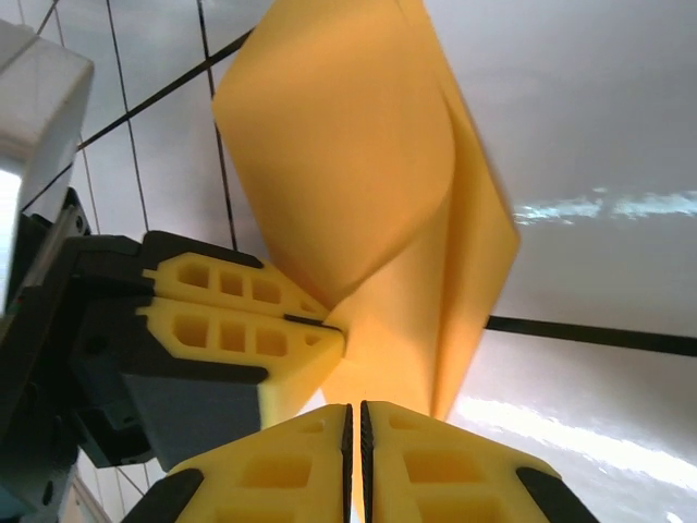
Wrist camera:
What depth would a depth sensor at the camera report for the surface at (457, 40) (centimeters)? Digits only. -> 10.4
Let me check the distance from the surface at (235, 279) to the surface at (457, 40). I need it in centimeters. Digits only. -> 9.7
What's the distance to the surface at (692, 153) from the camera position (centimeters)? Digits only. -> 7.7
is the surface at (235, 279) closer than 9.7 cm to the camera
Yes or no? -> no
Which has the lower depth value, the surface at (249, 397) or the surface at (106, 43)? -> surface at (249, 397)
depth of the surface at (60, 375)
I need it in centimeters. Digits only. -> 11.0
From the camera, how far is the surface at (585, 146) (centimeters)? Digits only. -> 8.9
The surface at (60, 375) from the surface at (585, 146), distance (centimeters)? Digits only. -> 13.7
